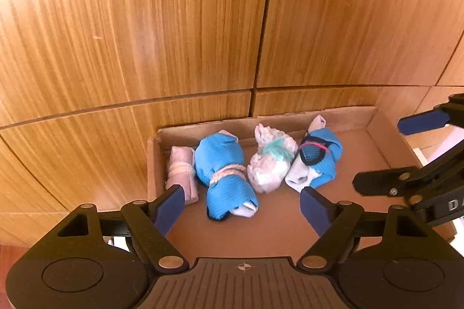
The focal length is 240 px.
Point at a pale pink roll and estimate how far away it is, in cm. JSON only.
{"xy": [180, 172], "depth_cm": 25.0}
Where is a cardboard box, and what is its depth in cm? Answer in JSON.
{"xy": [384, 149], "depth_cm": 31.6}
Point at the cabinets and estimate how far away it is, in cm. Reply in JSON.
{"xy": [180, 13], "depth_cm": 18.0}
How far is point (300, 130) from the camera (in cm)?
32.1
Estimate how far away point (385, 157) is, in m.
0.314
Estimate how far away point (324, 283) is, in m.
0.050
